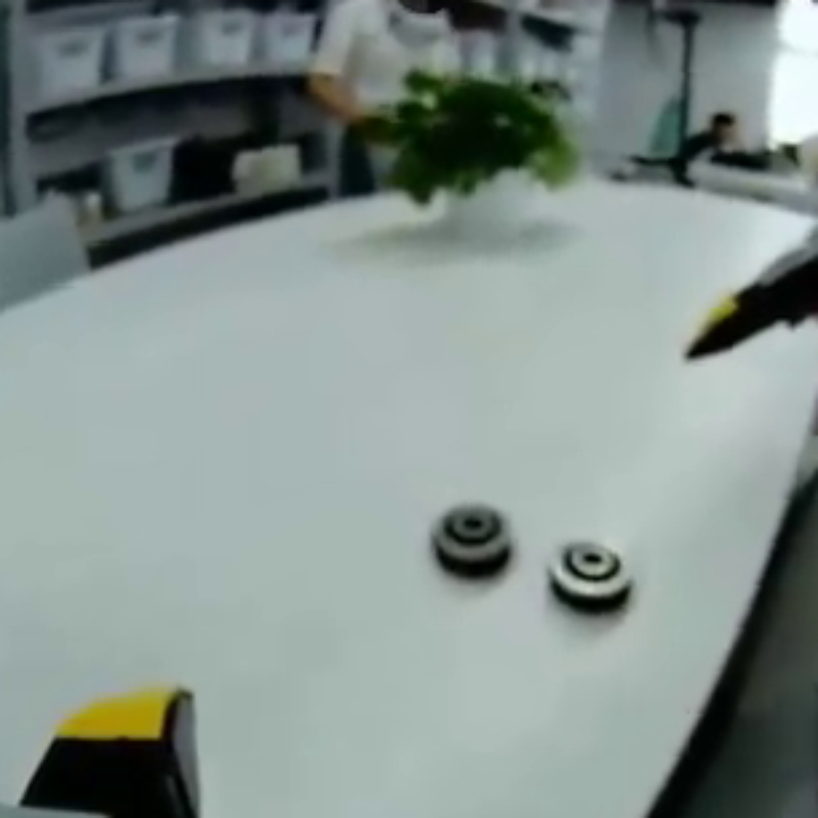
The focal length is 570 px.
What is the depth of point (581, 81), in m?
3.886
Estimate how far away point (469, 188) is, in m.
0.861
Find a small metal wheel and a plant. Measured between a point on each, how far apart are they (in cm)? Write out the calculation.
Small metal wheel: pixel (471, 535), depth ≈ 29.2 cm
Plant: pixel (461, 132), depth ≈ 80.1 cm
Difference across the image ≈ 52.4 cm
Depth difference = 80.1 - 29.2 = 50.9 cm
Straight-line distance = sqrt(difference across the image^2 + depth difference^2) = sqrt(52.4^2 + 50.9^2) = 73.1 cm
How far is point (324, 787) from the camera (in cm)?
18.9
